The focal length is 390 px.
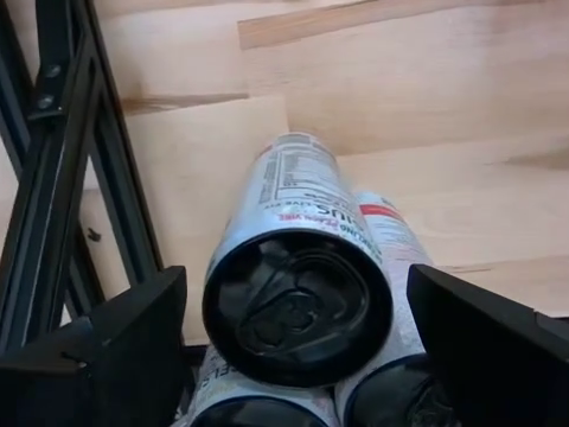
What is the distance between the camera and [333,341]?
119mm

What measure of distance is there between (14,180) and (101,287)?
0.101m

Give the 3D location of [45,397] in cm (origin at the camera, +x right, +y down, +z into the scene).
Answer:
(-3.1, 2.4, 4.7)

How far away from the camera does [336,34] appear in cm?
22.4

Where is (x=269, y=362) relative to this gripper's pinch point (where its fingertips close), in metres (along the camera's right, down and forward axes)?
(-0.009, 0.028, 0.012)

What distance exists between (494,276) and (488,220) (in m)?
0.047

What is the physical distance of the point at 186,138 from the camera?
0.251 m

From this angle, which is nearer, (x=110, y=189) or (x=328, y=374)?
(x=328, y=374)

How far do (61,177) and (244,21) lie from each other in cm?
13.4

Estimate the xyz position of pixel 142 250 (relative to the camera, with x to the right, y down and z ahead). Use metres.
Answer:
(-0.103, 0.027, 0.272)

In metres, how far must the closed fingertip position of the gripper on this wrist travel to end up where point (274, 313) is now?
0.015

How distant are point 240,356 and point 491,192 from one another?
211 mm

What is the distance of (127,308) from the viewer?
0.075 metres

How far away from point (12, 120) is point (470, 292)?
0.267m

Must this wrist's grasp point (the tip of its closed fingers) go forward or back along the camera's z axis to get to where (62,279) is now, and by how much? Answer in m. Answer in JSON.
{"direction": "forward", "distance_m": 0.054}

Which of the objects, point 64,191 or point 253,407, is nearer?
point 253,407

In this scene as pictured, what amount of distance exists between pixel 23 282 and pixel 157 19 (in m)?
0.164

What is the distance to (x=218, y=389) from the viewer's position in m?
0.132

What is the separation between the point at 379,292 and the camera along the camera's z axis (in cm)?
11.3

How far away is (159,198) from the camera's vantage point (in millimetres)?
268

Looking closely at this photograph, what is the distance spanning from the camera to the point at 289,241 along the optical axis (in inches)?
4.29

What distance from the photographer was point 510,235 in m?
0.269

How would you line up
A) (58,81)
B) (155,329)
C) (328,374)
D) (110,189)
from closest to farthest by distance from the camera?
(155,329)
(328,374)
(58,81)
(110,189)

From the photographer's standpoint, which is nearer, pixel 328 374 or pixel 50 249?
pixel 328 374

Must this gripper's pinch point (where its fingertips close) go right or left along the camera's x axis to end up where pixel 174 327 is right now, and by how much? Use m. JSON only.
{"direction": "left", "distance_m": 0.032}

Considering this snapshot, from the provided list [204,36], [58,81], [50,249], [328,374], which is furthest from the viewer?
[204,36]

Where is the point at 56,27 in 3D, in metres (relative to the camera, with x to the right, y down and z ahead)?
(-0.122, -0.099, 0.198)
